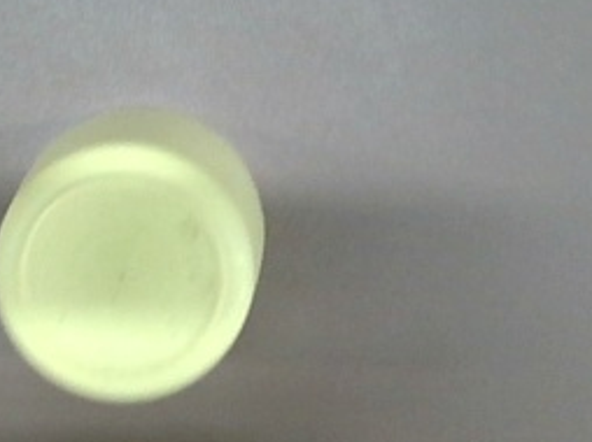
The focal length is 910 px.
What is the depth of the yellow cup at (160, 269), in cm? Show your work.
True size ≈ 5.6 cm
Opposite edges: (15, 198), (249, 314)
Apparent size = sqrt((249 - 15)^2 + (314 - 198)^2) = 261 px
Depth = focal length * true size / apparent size = 910 * 5.6 / 261 = 19.5 cm
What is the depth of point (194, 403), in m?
0.282
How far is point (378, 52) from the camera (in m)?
0.266
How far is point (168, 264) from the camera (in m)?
0.190
